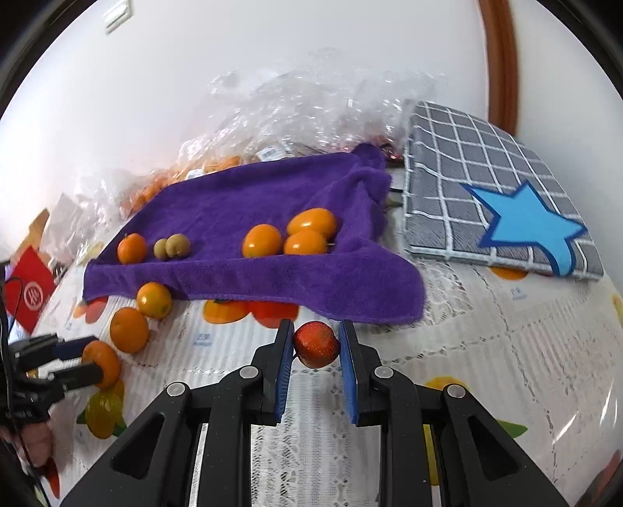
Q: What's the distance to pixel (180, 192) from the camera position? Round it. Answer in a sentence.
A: Pixel (180, 192) sits 0.34 m from the camera.
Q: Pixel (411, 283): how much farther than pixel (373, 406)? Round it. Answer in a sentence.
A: The difference in camera distance, pixel (411, 283) minus pixel (373, 406), is 0.08 m.
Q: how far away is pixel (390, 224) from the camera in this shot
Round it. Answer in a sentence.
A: The distance from the camera to pixel (390, 224) is 0.23 m.
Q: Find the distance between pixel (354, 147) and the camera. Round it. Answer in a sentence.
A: Seen from the camera, pixel (354, 147) lies at a depth of 0.32 m.
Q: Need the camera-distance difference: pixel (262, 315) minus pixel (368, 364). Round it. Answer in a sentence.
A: How much farther pixel (262, 315) is than pixel (368, 364) from the camera: 0.08 m.
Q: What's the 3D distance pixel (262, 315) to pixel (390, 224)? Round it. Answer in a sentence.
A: The real-world distance between pixel (262, 315) and pixel (390, 224) is approximately 0.15 m.
